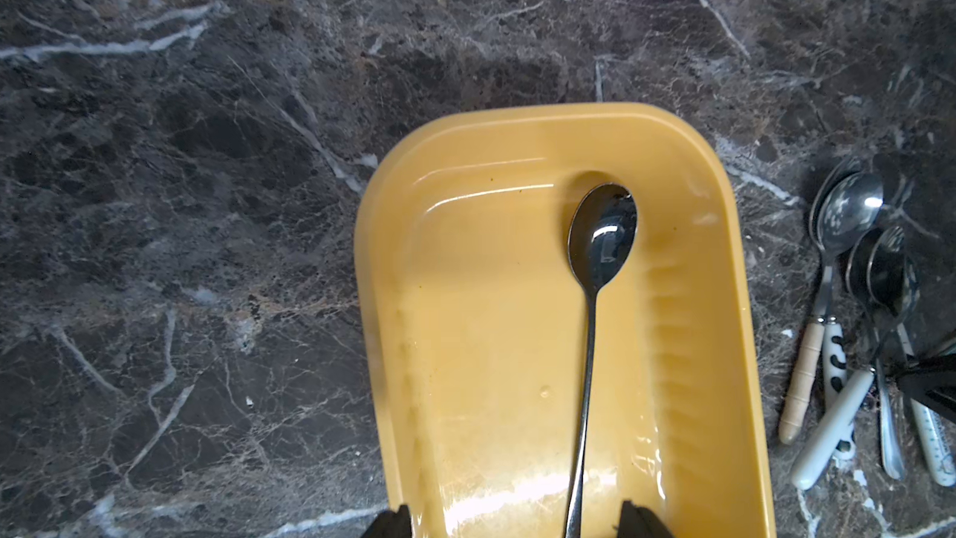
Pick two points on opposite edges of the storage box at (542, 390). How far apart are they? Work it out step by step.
True span ≈ 16.6 cm
Edges: (375, 411), (756, 365)
Span in pixels = sqrt((756 - 375)^2 + (411 - 365)^2) = 384 px
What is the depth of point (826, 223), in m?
0.269
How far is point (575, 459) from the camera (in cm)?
23.2
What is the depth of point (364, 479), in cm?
20.9
